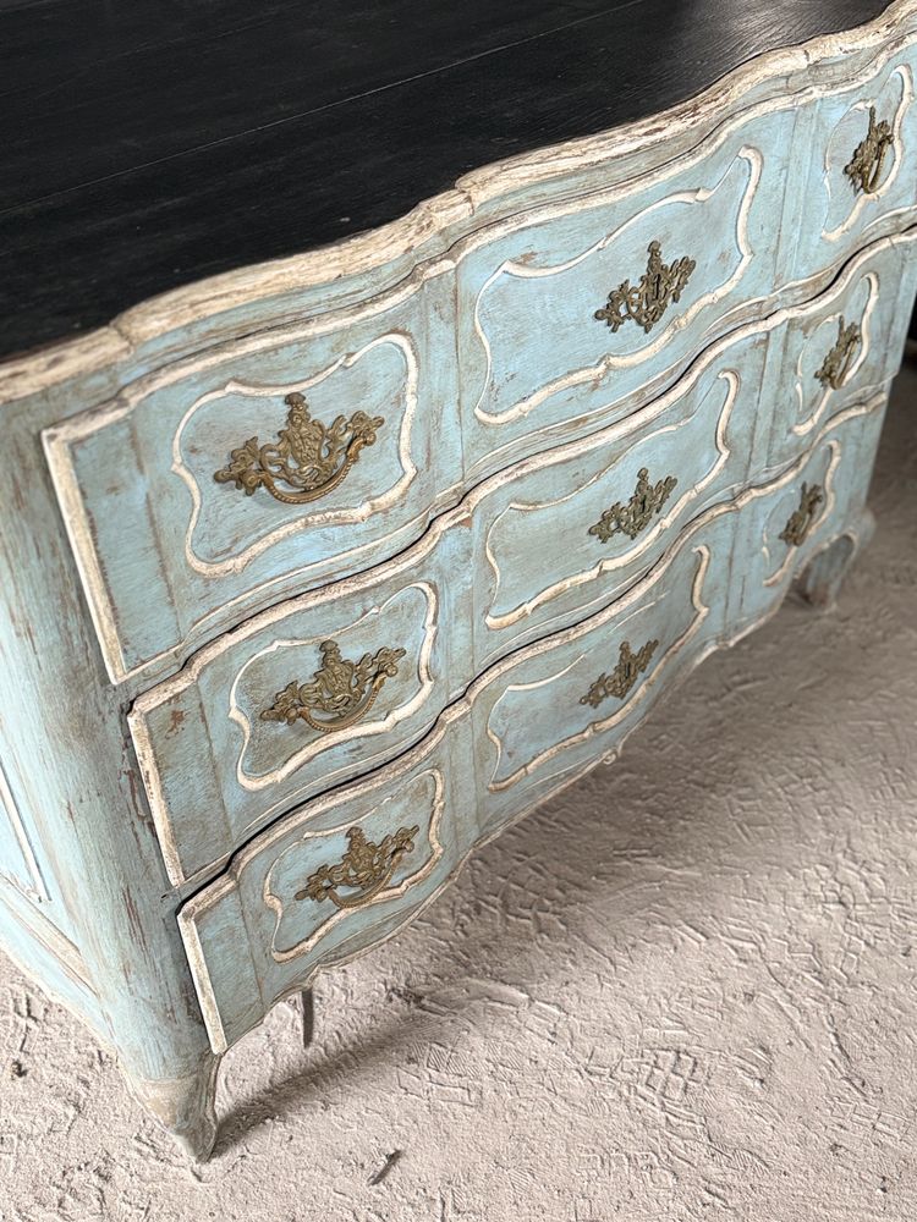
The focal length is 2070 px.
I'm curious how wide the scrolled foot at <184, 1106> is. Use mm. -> Roughly 80 millimetres
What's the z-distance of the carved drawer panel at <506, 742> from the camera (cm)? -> Roughly 202.1 centimetres
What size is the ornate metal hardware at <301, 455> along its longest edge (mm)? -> Roughly 140 millimetres
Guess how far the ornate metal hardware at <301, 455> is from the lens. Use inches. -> Roughly 64.4 inches
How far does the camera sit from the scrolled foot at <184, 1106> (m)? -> Roughly 1.904 metres
